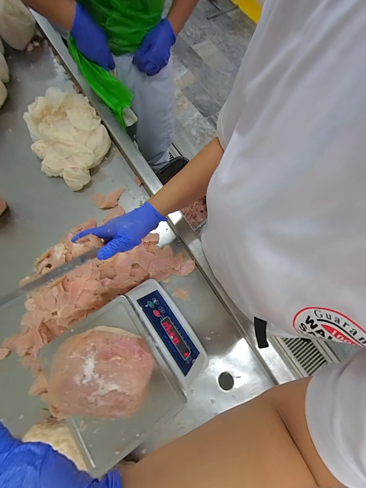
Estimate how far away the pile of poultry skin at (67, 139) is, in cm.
57.9
